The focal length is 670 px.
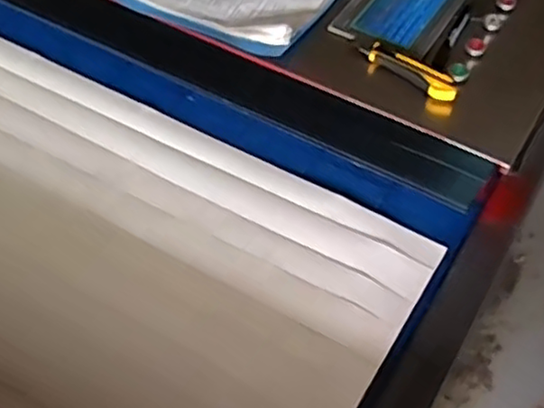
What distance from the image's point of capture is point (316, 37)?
3.028ft

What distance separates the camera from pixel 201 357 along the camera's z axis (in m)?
0.65

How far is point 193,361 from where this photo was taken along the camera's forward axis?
65.2 centimetres

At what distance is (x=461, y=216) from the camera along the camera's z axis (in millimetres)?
749

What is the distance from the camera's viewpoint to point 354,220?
0.74m

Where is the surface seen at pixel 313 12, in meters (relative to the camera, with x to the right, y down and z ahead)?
(0.064, -0.277, 0.970)

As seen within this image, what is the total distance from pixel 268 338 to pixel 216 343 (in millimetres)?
50

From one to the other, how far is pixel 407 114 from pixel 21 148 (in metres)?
0.47

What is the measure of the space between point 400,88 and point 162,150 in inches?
12.39

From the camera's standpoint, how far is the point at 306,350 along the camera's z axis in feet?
2.14

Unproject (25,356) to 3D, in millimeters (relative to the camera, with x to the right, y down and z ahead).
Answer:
(-242, 152, 702)

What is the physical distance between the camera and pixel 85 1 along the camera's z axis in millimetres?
1004

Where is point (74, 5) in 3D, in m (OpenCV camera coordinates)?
(-0.274, -0.281, 0.996)

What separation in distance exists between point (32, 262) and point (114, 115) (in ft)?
0.69

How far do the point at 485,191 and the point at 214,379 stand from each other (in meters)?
0.38

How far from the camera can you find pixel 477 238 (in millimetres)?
745

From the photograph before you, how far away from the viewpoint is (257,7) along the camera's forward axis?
0.98m
